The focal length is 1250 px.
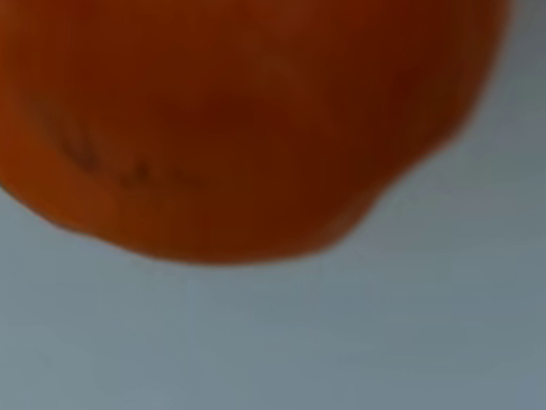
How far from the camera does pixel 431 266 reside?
0.211 m

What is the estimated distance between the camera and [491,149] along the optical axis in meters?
0.200

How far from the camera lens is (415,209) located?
0.680ft

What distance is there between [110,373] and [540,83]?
95 mm

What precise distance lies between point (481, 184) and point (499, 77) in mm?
18

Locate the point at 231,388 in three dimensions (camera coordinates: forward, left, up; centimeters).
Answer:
(22.9, 0.8, -3.3)

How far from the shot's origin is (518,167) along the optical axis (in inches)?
7.89

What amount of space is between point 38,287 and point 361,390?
60mm

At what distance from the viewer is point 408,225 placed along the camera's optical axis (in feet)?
0.684

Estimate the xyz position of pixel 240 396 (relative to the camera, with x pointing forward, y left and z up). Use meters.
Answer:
(0.229, 0.006, -0.035)

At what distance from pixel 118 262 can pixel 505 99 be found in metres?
0.074

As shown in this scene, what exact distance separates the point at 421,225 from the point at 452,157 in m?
0.013

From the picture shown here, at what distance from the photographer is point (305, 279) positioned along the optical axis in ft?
0.711

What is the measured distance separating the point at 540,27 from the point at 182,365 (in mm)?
89

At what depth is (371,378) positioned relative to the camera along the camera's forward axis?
222 mm

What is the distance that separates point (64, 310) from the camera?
0.750 feet

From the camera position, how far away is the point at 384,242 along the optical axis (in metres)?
0.211

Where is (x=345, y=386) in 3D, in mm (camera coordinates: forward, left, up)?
(224, -13, -33)
